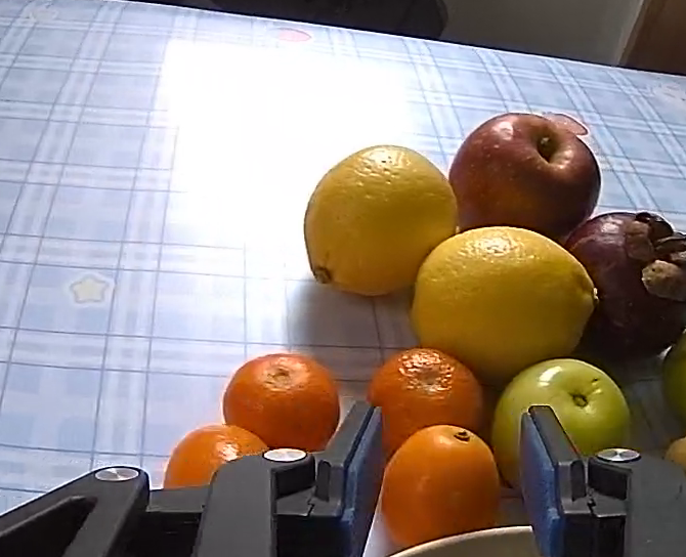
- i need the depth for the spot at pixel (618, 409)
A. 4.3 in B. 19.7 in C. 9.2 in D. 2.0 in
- C
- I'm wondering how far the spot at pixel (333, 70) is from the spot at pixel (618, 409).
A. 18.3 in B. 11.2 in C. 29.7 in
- B
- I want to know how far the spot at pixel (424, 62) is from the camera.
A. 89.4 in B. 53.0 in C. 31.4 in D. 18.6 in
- D
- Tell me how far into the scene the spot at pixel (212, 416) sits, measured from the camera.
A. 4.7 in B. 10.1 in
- B
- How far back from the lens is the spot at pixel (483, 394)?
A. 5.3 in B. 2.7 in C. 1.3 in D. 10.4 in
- D
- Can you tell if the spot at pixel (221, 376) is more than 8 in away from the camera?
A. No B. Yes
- B
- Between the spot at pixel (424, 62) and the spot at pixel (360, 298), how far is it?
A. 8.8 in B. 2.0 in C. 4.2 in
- A
